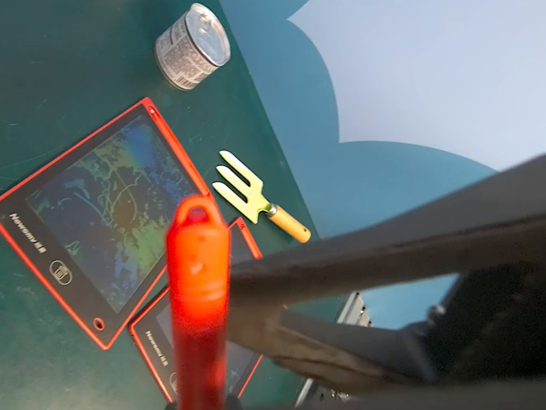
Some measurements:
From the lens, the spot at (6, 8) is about 27.4 cm away.
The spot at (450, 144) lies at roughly 58.6 cm from the camera.
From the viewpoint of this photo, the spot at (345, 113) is 61.2 cm away.
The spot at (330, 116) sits 61.9 cm from the camera.
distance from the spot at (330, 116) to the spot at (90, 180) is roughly 42.1 cm
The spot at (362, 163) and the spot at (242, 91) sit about 22.5 cm from each other.
